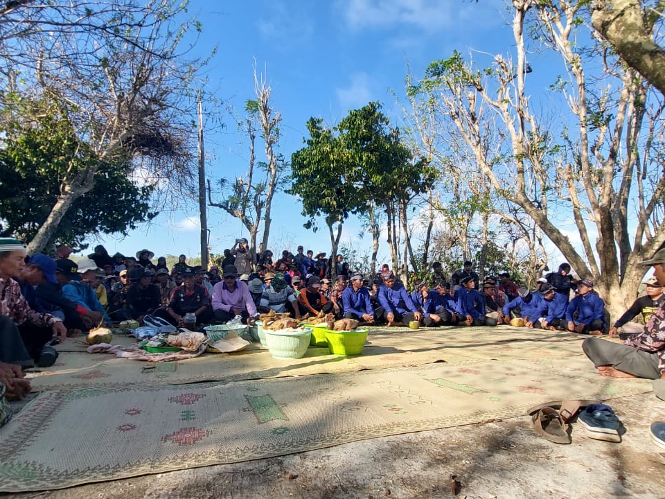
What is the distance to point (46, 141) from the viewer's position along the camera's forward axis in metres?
8.61

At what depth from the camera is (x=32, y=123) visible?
27.5ft

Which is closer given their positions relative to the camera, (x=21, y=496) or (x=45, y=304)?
(x=21, y=496)

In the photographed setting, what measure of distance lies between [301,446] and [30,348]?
3.13 m

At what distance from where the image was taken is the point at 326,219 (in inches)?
506

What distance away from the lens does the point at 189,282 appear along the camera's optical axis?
658 centimetres

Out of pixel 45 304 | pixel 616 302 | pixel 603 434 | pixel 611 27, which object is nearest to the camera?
pixel 603 434

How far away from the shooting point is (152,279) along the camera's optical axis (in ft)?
24.6

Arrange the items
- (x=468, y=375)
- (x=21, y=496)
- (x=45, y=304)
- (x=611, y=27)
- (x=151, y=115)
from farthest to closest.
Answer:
(x=151, y=115)
(x=45, y=304)
(x=468, y=375)
(x=611, y=27)
(x=21, y=496)

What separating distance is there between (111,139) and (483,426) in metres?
8.53

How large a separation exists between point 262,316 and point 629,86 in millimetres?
7095

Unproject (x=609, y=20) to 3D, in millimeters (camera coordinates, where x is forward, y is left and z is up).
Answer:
(2754, -1833, 1516)

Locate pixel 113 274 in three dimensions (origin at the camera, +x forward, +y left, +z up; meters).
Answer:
(8.76, 4.55, -0.51)

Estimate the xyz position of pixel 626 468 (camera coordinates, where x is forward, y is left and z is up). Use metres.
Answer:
(1.87, -1.32, -0.98)

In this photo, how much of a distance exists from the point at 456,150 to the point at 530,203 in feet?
17.8

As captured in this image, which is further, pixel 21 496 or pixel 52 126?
pixel 52 126

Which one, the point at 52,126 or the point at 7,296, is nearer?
the point at 7,296

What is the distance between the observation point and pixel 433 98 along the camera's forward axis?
31.9ft

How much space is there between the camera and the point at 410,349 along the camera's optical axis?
4.90 meters

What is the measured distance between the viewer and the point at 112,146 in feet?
27.2

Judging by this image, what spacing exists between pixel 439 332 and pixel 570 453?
5208 millimetres

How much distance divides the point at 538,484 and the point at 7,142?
35.6 feet

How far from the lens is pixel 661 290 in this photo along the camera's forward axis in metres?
4.90
